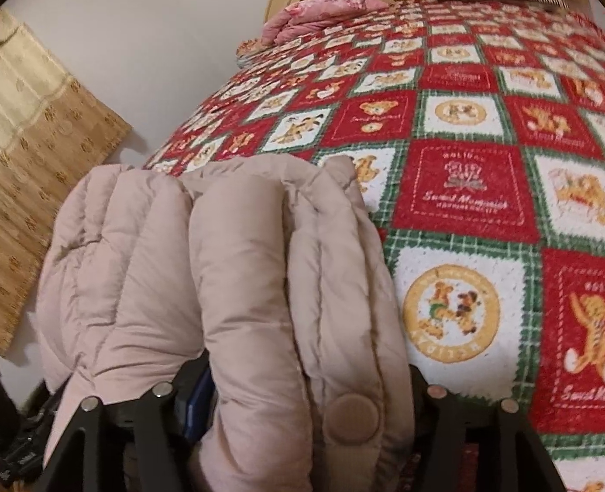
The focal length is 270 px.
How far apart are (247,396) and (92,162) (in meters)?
1.68

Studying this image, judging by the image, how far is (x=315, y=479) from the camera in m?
0.06

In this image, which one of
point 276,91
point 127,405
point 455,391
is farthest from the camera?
point 276,91

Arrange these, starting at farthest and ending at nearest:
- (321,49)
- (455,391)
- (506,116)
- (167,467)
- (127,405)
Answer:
1. (321,49)
2. (506,116)
3. (455,391)
4. (127,405)
5. (167,467)

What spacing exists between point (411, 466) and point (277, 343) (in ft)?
0.27

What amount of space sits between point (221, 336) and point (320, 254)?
0.153 ft

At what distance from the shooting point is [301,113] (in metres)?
0.32

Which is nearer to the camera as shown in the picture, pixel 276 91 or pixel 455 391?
pixel 455 391

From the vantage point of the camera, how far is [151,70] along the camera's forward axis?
4.378 ft

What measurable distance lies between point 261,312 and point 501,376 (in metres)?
0.11

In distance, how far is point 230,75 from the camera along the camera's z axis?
5.949 ft

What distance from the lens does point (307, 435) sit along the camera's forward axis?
6.2 cm

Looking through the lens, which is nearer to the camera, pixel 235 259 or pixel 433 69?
pixel 235 259

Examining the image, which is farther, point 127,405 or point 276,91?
point 276,91

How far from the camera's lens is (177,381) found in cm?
7.5

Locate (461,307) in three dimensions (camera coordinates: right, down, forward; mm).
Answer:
(77, 28, 110)

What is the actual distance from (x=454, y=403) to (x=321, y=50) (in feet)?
2.39

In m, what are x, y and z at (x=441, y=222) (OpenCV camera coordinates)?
(0.082, -0.015, 0.142)

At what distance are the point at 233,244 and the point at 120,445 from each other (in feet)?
0.27

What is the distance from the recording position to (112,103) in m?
1.18

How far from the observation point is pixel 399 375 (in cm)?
7.6

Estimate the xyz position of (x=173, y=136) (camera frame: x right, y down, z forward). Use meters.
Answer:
(-0.393, -0.345, 0.709)

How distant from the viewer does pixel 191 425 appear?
62mm
